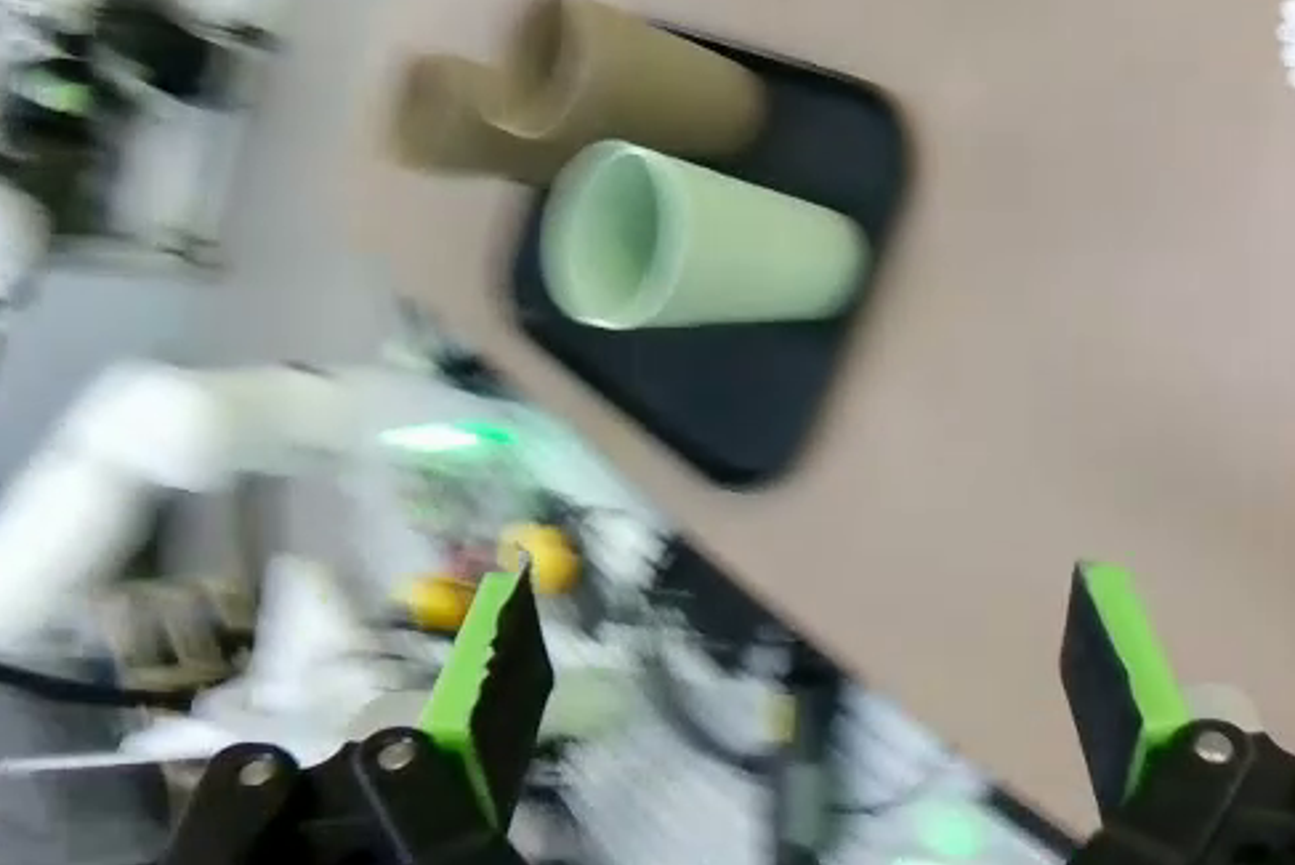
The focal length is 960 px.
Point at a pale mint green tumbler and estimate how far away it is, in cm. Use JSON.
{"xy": [740, 243], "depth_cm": 46.0}
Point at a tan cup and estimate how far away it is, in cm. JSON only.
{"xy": [599, 75], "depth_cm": 49.2}
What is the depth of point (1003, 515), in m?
0.489
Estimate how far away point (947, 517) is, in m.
0.510
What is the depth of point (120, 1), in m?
3.095
